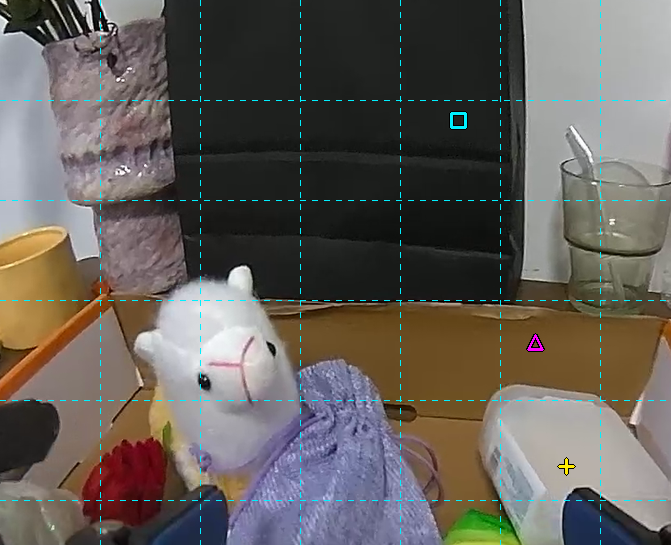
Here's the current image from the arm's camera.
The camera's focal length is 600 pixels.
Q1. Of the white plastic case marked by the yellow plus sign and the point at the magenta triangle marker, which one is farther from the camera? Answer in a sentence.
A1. The point at the magenta triangle marker lies farther out.

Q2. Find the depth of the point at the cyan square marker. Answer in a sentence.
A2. That's 36 cm.

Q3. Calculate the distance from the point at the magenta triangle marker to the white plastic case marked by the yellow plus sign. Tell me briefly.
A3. Best guess: 9 cm.

